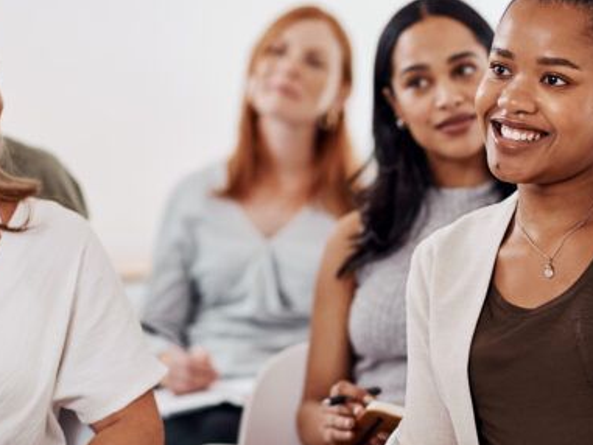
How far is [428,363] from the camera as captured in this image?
2.05 meters

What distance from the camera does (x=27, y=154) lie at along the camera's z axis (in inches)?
117

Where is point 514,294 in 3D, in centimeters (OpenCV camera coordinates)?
(32, 11, 200)

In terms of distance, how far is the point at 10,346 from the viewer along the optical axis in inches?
89.6

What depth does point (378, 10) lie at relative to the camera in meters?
5.08

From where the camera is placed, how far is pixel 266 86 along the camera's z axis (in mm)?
4019

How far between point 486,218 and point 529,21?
1.13 feet

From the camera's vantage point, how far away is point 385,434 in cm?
245

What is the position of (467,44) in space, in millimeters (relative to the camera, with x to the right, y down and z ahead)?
(355, -370, 2858)

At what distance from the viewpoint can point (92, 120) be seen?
4710mm

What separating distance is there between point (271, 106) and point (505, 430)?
2160 mm

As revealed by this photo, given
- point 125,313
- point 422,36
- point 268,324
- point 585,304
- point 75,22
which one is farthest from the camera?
point 75,22

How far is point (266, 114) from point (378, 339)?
53.8 inches

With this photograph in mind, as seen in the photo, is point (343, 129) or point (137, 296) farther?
point (137, 296)

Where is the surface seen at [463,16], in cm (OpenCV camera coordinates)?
(35, -43, 289)

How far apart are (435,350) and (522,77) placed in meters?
0.42

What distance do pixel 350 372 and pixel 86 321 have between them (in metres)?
0.72

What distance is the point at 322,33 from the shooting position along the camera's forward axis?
4.12 metres

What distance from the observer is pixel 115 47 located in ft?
15.5

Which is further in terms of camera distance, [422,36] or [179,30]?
[179,30]

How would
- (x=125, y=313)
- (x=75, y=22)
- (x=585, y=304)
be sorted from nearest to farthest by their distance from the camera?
(x=585, y=304) < (x=125, y=313) < (x=75, y=22)

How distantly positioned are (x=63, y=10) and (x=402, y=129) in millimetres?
1992

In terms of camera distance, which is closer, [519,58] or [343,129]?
[519,58]
